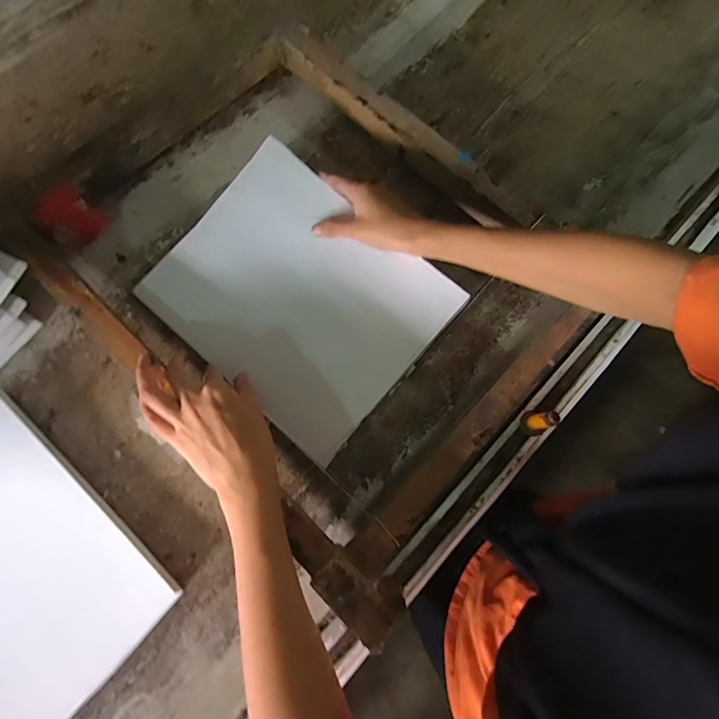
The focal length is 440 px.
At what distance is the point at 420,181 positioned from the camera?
0.507 m

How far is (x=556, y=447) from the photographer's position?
131.1cm

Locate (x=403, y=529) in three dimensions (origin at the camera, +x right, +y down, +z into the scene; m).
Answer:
(0.036, 0.139, 0.359)

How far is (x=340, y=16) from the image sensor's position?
0.581 m

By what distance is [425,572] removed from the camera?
1.213 ft

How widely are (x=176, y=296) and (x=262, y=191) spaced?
144mm

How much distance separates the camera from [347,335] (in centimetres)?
44.8

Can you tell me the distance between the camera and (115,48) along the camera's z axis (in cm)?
56.3

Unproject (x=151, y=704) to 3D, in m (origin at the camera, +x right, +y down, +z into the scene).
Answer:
(-0.172, 0.285, 0.362)

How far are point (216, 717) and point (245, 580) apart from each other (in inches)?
6.31

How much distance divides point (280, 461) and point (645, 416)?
1369 millimetres

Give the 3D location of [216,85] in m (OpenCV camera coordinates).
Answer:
(-0.164, -0.315, 0.504)

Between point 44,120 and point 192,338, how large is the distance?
1.169 feet

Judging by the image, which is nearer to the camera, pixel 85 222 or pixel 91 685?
pixel 91 685

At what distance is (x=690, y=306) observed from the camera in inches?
11.72

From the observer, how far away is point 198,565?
395 millimetres

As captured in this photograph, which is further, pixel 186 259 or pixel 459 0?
pixel 459 0

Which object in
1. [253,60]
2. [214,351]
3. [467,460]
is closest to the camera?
[467,460]

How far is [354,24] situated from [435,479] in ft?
1.940

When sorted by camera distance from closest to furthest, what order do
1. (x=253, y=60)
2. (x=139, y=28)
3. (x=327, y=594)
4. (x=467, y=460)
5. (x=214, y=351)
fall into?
(x=327, y=594) → (x=467, y=460) → (x=214, y=351) → (x=253, y=60) → (x=139, y=28)

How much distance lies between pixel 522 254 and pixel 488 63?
36.3 cm

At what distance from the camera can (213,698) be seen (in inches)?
14.37

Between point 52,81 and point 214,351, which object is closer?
point 214,351
